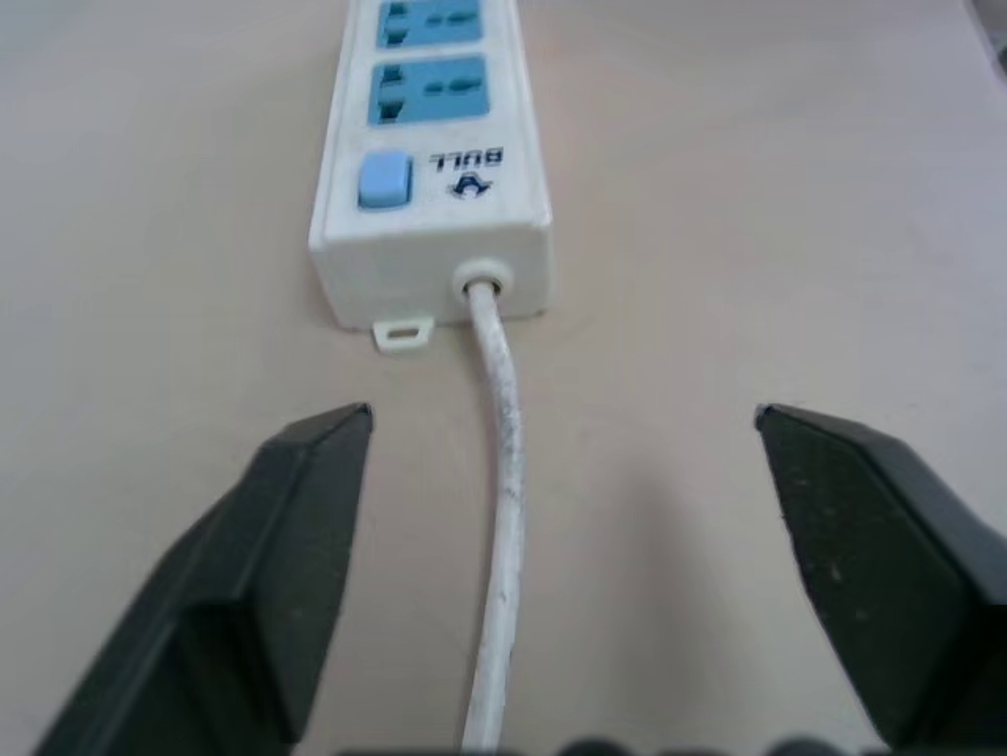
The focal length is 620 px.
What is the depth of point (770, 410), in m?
0.100
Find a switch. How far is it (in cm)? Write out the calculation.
Location: (386, 172)
Opposite edges: (359, 180), (409, 180)
Span in pixels = 409 − 359 = 50 px
True span ≈ 1.2 cm
Depth = focal length × true span ÷ span in pixels = 620 × 1.2 ÷ 50 = 14.9 cm
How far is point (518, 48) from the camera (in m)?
0.177
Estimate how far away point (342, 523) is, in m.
0.084
